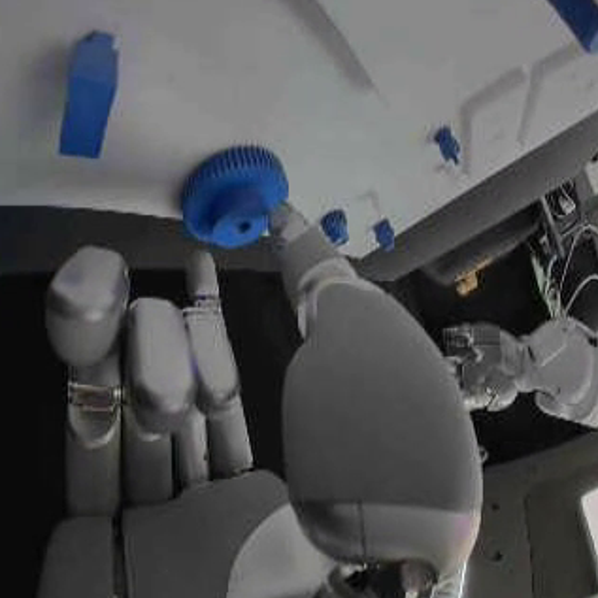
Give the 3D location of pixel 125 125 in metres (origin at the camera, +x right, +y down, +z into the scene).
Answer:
(-0.062, -0.055, 0.073)

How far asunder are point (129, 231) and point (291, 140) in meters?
0.10

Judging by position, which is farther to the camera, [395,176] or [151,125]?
[395,176]

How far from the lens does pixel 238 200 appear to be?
0.11 m

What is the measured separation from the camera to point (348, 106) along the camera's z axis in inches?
4.51

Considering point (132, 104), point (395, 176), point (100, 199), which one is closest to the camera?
point (132, 104)

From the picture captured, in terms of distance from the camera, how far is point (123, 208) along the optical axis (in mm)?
108

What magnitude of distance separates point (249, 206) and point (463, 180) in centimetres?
24.9

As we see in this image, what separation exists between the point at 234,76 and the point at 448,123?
0.15m

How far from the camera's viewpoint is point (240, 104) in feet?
0.30

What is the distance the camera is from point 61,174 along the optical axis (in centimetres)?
7.1

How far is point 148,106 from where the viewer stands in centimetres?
7.2

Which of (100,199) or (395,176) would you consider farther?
(395,176)

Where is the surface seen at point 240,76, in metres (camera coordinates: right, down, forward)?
(-0.019, -0.067, 0.081)

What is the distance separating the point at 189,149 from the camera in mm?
100

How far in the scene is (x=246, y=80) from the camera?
83 millimetres

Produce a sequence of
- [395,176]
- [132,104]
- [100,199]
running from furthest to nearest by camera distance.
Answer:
[395,176] > [100,199] > [132,104]

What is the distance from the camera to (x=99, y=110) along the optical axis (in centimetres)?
4.3

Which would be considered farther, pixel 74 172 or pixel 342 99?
pixel 342 99

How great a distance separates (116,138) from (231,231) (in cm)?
6.6

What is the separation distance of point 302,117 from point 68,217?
125 millimetres

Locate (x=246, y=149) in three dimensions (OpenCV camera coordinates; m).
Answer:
(-0.023, -0.057, 0.113)

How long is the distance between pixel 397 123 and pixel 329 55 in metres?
0.07
